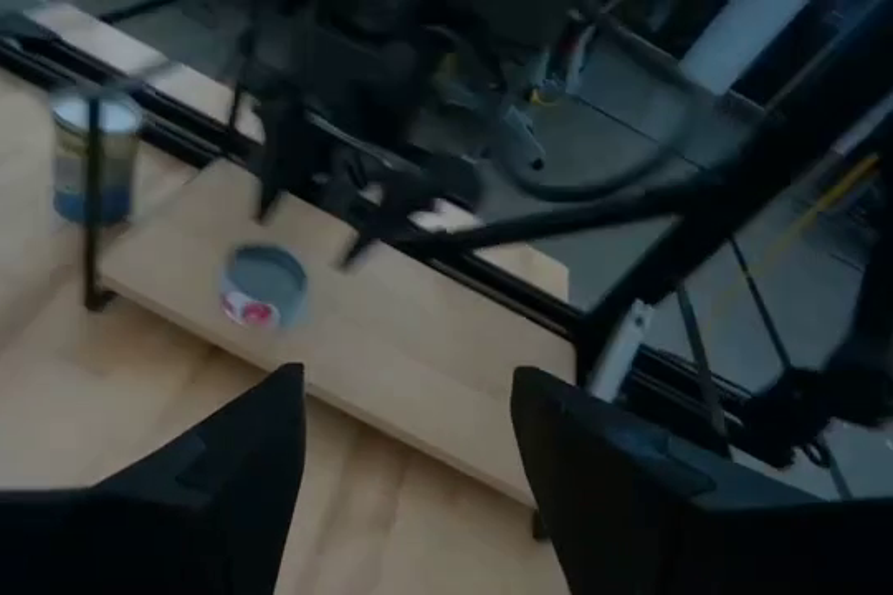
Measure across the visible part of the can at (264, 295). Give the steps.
True span ≈ 6.2 cm
Edges: (264, 245), (264, 328)
Span in pixels = 328 - 245 = 83 px
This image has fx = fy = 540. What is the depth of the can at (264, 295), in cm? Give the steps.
Depth = focal length · true span / span in pixels = 540 · 6.2 / 83 = 40.3 cm
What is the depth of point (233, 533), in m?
0.065
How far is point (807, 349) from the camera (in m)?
2.919
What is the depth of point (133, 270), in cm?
39.4
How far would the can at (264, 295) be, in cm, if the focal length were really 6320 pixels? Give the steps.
Depth = focal length · true span / span in pixels = 6320 · 6.2 / 83 = 472.1 cm
